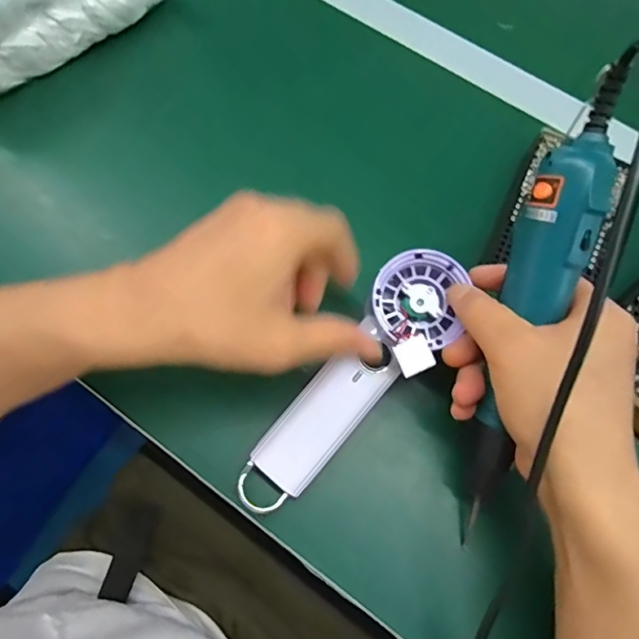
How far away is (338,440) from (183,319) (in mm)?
131

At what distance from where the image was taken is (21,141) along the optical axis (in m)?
0.398

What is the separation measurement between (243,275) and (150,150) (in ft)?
0.875

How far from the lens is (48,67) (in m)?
0.409

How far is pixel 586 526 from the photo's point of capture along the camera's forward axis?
0.213 metres

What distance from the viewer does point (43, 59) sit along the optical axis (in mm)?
401

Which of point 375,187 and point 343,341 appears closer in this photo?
point 343,341

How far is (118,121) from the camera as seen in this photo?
412 millimetres

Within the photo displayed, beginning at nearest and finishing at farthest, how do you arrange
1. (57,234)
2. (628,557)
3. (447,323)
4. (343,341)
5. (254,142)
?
(628,557), (343,341), (447,323), (57,234), (254,142)

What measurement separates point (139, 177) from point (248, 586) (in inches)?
14.94

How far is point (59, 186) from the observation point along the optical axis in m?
0.393

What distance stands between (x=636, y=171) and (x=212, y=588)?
431mm

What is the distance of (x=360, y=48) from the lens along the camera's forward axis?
1.581ft

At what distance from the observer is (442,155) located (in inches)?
22.49

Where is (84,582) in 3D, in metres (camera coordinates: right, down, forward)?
(-0.208, 0.232, 0.414)

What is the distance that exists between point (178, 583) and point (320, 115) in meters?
0.478

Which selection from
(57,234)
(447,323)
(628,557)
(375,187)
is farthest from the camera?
(375,187)

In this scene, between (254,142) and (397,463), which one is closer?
(397,463)

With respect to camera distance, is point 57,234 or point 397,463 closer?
point 397,463

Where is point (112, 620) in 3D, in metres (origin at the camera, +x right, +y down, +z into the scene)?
(-0.157, 0.230, 0.357)

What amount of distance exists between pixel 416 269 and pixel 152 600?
35.4 cm

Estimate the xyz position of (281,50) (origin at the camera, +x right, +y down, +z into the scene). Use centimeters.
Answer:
(-3.6, -25.9, 45.0)

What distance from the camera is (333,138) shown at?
0.528m
